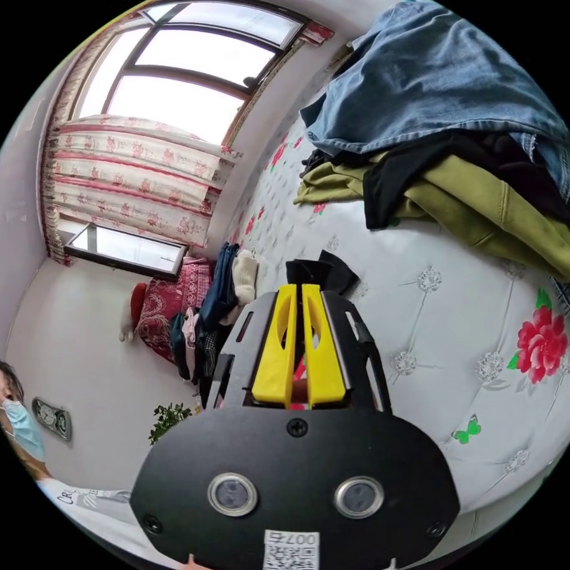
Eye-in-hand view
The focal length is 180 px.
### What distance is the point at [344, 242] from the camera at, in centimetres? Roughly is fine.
36 centimetres

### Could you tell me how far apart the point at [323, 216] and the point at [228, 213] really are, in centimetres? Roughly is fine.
148 centimetres

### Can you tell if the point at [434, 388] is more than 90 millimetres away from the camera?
Yes

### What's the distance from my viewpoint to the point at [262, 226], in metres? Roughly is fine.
0.91 metres

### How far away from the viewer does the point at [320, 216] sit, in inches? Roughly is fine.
18 inches

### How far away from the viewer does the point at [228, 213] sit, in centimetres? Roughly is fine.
167 centimetres

